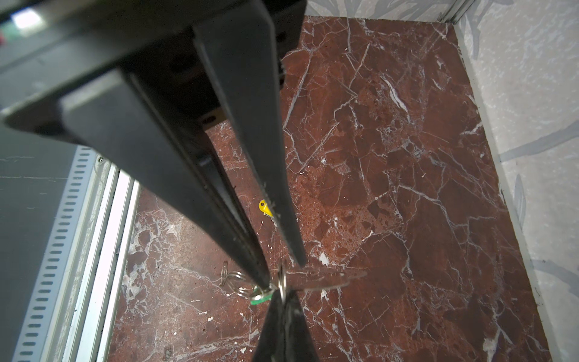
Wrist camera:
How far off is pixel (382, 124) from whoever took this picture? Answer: 437 mm
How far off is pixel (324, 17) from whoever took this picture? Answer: 513 mm
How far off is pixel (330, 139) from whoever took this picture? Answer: 422 mm
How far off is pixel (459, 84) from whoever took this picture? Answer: 478 mm
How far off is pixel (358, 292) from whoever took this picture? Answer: 345 mm
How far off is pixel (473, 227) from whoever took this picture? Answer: 386 mm
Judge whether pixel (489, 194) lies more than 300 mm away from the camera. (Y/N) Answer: Y
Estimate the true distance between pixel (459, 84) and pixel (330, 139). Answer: 348 mm
